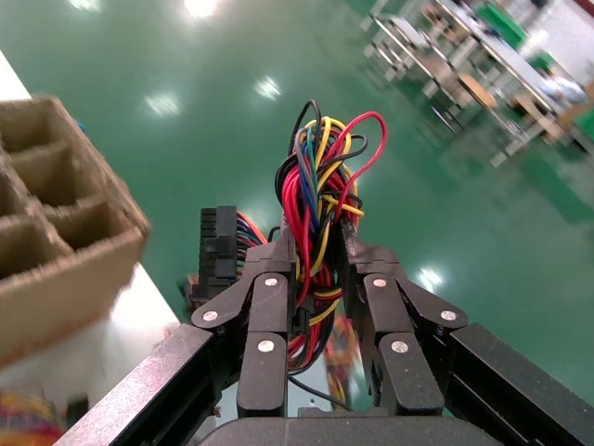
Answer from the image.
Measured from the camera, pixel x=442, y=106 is 13.8 ft away.
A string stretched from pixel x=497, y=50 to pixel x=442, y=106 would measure 2.3 ft.
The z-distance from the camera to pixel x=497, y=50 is 13.1 ft.
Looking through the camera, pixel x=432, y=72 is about 13.7 ft away.
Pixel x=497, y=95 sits 14.6 ft from the camera.
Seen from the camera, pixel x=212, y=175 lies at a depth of 6.9 ft.
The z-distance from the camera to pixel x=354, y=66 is 12.1 ft.
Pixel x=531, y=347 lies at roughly 8.6 ft from the camera.
